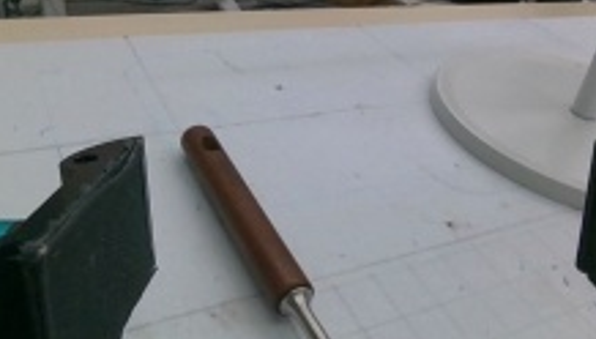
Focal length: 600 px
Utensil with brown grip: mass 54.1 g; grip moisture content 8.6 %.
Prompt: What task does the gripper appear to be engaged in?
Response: Reaching for a utensil

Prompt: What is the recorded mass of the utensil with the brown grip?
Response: The recorded mass of the utensil is 54.1 g.

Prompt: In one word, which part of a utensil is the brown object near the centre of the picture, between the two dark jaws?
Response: Handle

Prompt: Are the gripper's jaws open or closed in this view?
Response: The gripper's jaws are open.

Prompt: How much is the distance from the spot at pixel column 64, row 323 to the brown wooden handle located at column 241, row 217?
Response: 18.9 cm

Prompt: The spot at pixel column 444, row 307 and the spot at pixel column 397, row 50: which is further from the camera?
Response: the spot at pixel column 397, row 50

